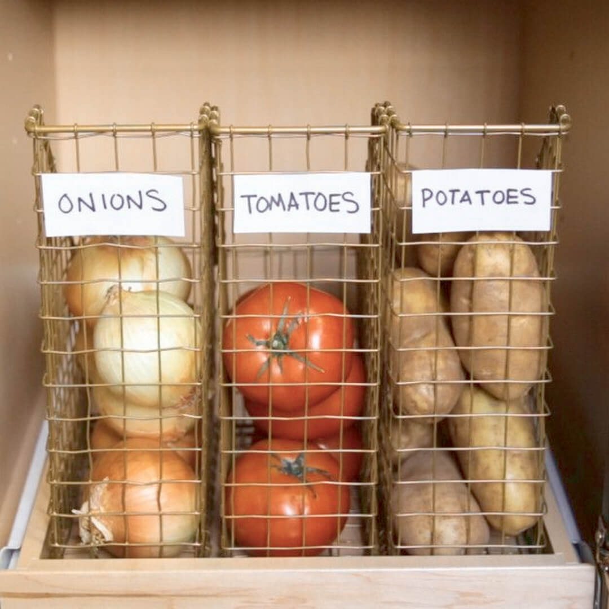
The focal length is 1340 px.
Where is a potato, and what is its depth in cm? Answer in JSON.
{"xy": [499, 302], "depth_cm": 82.6}
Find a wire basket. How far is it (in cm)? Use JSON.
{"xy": [98, 365], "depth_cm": 84.4}
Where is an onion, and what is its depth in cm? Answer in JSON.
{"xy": [128, 272], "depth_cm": 86.3}
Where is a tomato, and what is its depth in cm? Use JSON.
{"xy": [288, 345], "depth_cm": 83.8}
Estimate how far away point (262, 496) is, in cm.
85.8
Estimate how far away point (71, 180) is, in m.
0.795
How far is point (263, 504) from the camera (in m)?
0.858
